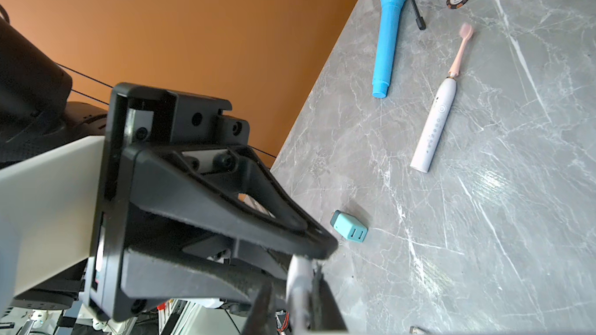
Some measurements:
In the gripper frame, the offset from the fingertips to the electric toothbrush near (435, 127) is 20.0 cm right, 9.9 cm down and 31.9 cm forward.
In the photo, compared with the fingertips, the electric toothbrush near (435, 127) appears higher.
